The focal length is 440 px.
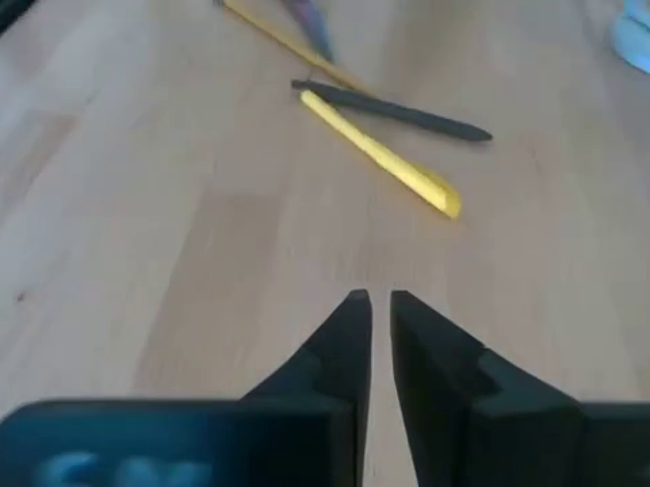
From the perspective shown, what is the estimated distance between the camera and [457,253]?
0.24m

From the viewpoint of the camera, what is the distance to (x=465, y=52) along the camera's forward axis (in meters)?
0.36

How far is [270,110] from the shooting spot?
297 mm

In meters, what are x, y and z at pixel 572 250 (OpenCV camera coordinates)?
(0.141, 0.004, 0.245)

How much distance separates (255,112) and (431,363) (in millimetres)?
253

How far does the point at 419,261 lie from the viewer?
0.765 feet

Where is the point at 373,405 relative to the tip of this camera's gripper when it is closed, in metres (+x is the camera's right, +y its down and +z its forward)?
(0.006, 0.051, 0.080)

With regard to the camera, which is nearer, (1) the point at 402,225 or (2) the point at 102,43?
(1) the point at 402,225

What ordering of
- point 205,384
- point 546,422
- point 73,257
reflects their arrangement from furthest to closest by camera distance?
1. point 73,257
2. point 205,384
3. point 546,422

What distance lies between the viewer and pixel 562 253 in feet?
0.80

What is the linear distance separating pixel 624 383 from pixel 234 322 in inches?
7.33

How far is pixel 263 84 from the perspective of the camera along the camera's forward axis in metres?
0.31

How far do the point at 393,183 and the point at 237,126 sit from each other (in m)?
0.11

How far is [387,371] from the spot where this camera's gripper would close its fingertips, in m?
0.10

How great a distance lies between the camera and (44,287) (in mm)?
210

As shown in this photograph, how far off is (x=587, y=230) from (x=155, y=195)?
0.825 feet

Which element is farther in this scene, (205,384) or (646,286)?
(646,286)

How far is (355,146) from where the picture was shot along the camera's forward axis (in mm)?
282

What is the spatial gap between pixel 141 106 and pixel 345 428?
29.9 centimetres

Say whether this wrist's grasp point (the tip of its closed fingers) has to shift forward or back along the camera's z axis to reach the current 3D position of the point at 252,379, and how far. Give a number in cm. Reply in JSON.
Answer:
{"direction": "forward", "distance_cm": 8.3}

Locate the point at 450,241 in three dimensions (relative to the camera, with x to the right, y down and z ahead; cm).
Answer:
(7.0, -0.1, 24.3)

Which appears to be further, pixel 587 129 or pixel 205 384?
pixel 587 129

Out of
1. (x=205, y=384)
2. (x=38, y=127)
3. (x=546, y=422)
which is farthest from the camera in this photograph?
(x=38, y=127)

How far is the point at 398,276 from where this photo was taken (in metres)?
0.23

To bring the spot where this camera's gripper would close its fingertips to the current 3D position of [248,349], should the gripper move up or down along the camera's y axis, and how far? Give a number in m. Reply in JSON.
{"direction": "down", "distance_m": 0.030}

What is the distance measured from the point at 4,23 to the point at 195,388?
32.5 cm

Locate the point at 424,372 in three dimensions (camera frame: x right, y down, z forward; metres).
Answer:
(0.018, 0.024, 0.080)
